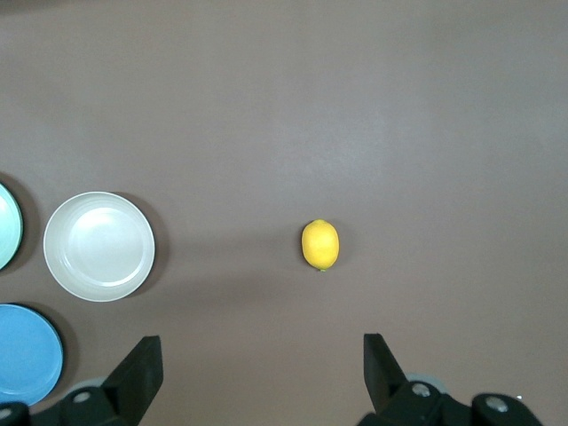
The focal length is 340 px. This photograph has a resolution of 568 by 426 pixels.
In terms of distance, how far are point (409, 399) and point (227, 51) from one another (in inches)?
24.69

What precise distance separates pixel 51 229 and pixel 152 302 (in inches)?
8.56

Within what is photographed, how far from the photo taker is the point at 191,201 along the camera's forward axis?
623mm

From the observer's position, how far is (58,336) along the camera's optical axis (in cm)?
62.1

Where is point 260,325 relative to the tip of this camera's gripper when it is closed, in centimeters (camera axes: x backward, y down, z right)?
(-47.5, 14.7, -3.7)

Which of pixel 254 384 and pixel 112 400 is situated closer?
pixel 112 400

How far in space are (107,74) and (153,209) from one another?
0.254 metres

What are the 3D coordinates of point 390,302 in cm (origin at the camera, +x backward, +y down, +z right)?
(-63.6, 16.3, 19.3)

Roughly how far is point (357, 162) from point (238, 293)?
32.2cm

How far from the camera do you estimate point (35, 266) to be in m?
0.629

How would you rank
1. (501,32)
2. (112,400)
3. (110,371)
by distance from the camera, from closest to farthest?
(112,400) < (501,32) < (110,371)

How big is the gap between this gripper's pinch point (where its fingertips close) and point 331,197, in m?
0.478

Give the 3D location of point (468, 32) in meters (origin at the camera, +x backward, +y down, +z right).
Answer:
(-0.603, -0.323, 0.323)

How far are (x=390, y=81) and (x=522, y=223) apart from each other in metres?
0.356

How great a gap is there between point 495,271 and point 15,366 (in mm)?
908

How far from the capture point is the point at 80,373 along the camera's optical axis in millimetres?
645

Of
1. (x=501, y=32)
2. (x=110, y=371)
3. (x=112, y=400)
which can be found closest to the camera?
(x=112, y=400)

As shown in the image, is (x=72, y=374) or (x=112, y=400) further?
(x=72, y=374)

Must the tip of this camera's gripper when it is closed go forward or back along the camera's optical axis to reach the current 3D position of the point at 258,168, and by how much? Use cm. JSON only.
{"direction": "forward", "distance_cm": 45.6}

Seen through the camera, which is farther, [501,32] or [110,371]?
[110,371]

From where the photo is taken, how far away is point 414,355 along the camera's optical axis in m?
0.643

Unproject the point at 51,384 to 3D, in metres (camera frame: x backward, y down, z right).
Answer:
(-0.625, 0.313, -0.430)

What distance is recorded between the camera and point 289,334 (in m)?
0.640

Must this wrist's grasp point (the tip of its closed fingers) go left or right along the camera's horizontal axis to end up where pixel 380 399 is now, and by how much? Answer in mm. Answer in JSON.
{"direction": "right", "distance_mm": 44}

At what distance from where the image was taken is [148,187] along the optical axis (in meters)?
0.621

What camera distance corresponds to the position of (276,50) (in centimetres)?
60.6

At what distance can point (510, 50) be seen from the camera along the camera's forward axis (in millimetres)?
604
